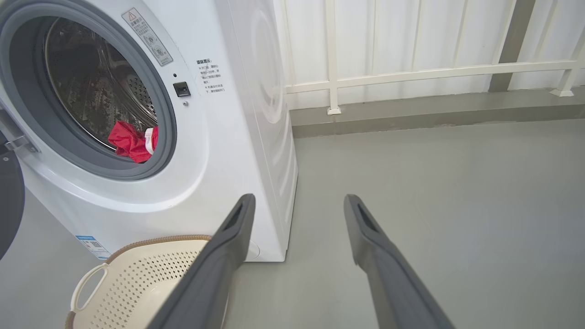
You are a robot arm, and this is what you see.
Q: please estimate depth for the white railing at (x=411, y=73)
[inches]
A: 43.8 in
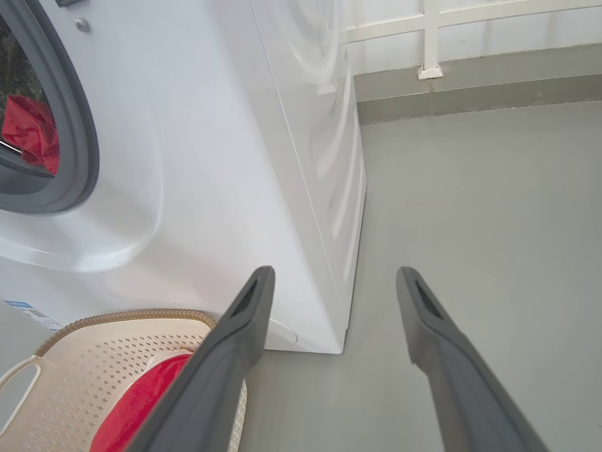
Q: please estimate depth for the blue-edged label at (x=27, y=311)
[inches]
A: 21.7 in
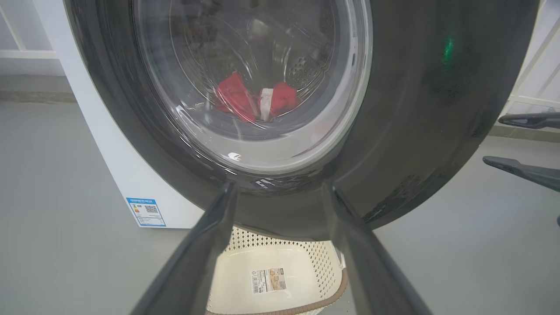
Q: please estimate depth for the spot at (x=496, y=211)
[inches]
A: 29.9 in
